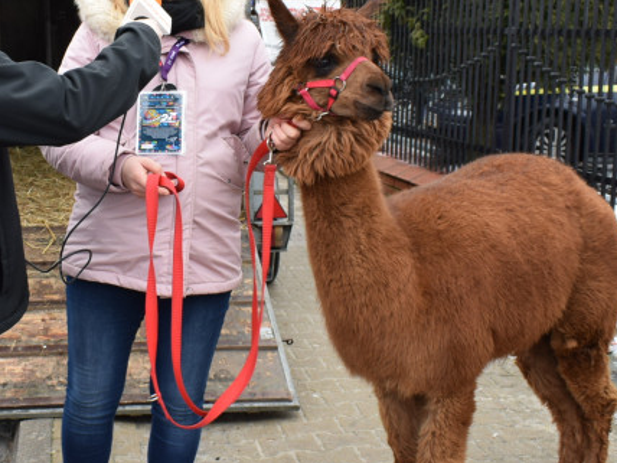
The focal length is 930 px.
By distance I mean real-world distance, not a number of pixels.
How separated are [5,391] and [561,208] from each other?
2563mm

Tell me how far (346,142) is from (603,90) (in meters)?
5.20

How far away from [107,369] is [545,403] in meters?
1.76

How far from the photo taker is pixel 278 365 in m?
4.73

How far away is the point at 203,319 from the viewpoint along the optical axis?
296 cm

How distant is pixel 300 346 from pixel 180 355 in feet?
9.28

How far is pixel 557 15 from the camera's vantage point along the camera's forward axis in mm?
8084

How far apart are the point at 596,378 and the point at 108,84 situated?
2205mm

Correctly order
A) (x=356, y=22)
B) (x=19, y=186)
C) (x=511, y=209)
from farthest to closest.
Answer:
(x=19, y=186), (x=511, y=209), (x=356, y=22)

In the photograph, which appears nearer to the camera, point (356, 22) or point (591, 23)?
point (356, 22)

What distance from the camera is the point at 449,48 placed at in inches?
368

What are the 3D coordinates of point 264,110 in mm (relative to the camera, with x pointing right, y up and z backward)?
(-126, 345, -2657)

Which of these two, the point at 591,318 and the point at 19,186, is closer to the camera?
the point at 591,318

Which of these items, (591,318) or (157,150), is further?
(591,318)

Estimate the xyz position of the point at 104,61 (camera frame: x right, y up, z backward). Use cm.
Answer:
(-51, 43, -227)

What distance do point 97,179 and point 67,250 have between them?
308 millimetres

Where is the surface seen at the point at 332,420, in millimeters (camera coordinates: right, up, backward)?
(96, -890, -4608)

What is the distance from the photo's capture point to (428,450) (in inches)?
119

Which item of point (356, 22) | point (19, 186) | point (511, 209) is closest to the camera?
point (356, 22)

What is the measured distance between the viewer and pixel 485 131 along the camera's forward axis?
871 centimetres

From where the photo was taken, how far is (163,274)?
286 cm

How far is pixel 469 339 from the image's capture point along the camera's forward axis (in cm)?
300

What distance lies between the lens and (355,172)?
2.76 metres
